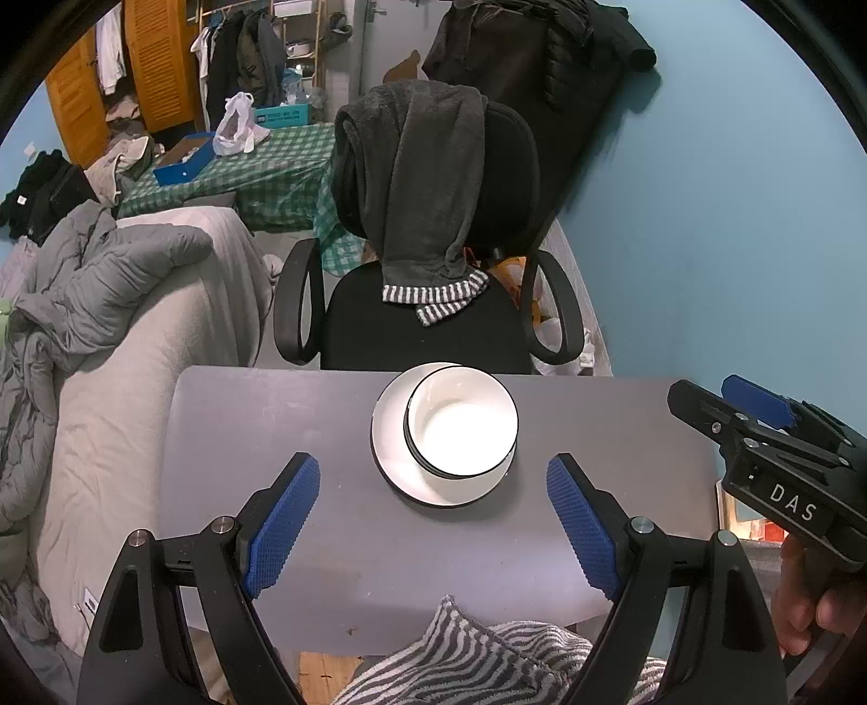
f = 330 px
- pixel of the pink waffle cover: no pink waffle cover visible
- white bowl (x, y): column 461, row 429
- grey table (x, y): column 271, row 412
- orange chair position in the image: can't see any orange chair
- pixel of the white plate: column 396, row 467
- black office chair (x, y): column 436, row 330
